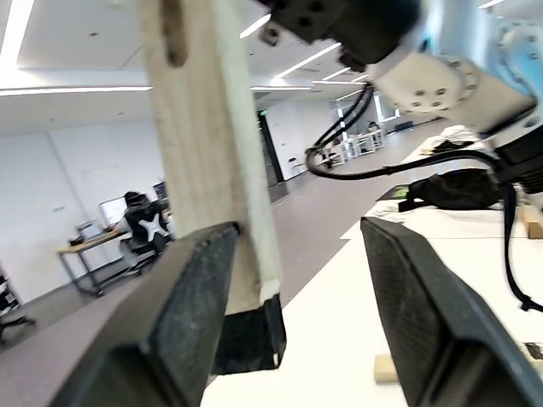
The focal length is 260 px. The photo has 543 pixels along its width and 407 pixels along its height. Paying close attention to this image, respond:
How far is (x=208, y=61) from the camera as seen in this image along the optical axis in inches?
4.16

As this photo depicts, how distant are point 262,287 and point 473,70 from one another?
16.6 centimetres

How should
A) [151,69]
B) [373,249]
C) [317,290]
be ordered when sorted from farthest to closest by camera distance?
1. [317,290]
2. [151,69]
3. [373,249]

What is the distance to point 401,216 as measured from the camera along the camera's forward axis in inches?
33.55

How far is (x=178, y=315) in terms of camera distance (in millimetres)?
58

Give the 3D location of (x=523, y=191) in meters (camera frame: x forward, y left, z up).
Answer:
(0.177, -0.184, 0.009)

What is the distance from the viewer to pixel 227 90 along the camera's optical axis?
10.4 cm

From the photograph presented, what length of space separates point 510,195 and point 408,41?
14.2 centimetres

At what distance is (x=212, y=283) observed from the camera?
7.5 centimetres

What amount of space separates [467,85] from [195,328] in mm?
192

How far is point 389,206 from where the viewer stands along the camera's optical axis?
3.159ft

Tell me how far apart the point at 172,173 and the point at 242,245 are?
0.05 metres

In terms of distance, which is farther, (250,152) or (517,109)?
(517,109)

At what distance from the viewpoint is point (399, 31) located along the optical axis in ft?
0.48

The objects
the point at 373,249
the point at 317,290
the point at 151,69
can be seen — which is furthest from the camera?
the point at 317,290

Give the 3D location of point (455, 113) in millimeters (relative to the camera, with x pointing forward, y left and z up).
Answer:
(174, -126, 62)

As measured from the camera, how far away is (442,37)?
14.0cm

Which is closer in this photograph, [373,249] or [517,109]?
[373,249]

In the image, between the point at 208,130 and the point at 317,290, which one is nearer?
the point at 208,130

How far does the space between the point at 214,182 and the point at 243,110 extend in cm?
3.3

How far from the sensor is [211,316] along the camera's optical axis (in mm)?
74

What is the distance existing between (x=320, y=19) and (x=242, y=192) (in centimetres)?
11.5

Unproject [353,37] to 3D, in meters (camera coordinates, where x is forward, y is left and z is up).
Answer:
(0.155, -0.048, 0.098)
